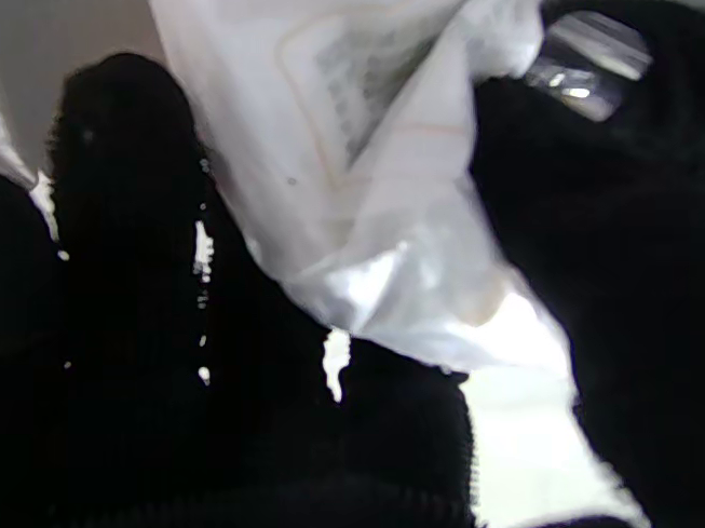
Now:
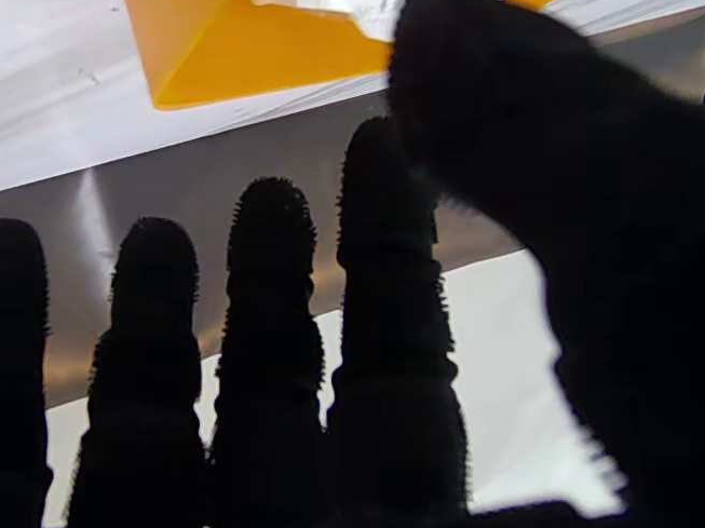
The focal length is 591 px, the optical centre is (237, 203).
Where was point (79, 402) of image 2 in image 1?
out of view
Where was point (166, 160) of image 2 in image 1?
out of view
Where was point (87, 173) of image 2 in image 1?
out of view
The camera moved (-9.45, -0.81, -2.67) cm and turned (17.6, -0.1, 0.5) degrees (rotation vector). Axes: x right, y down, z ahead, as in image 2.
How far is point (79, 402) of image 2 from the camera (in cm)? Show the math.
Match in image 1: out of view, so can't triangulate
Depth ≈ 45.1 cm
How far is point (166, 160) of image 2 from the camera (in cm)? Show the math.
Match in image 1: out of view, so can't triangulate
Depth ≈ 52.3 cm
